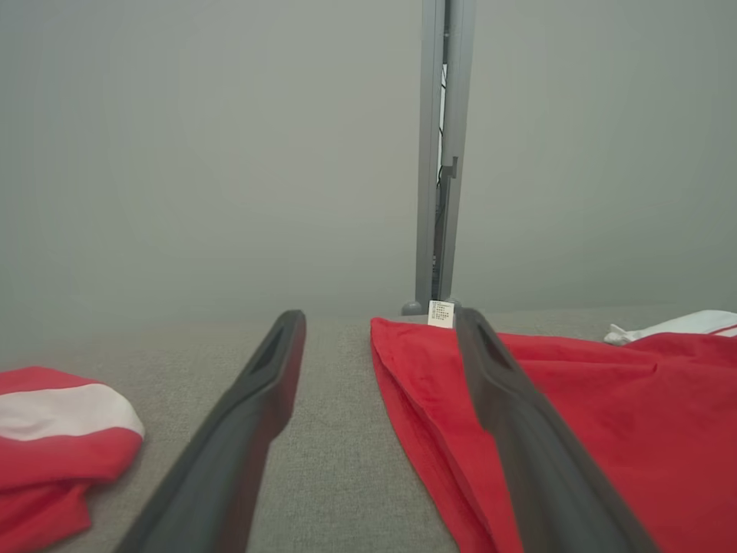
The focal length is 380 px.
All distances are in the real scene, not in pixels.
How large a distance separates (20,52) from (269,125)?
35.3cm

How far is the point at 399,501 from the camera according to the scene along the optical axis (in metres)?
0.210

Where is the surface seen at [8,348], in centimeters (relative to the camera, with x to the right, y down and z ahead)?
(-67.6, 13.5, 72.0)

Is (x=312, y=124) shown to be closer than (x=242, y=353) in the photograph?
No

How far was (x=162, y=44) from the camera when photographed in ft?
1.709

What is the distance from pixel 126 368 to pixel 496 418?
37.3 cm

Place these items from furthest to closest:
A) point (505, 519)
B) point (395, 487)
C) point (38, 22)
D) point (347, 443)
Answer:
point (38, 22) → point (347, 443) → point (395, 487) → point (505, 519)

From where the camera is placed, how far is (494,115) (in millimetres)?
579

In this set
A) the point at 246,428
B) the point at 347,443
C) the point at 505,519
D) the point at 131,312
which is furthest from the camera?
the point at 131,312

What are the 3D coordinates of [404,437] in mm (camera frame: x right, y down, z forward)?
(23, 105, 250)

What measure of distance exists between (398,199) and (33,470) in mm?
532

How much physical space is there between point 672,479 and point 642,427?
1.26 inches

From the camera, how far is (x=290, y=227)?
640 mm

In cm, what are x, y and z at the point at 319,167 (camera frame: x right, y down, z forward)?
(-7.6, -17.0, 60.0)

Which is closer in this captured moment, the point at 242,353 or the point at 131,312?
the point at 242,353

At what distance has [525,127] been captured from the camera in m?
0.586

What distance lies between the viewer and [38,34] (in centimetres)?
50.8

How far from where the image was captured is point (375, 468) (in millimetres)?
231

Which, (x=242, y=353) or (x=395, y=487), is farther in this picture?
(x=242, y=353)

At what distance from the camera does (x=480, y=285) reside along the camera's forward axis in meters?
0.706

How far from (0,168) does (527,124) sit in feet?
2.694

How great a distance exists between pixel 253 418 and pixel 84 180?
0.695 m

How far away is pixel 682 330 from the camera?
309 mm
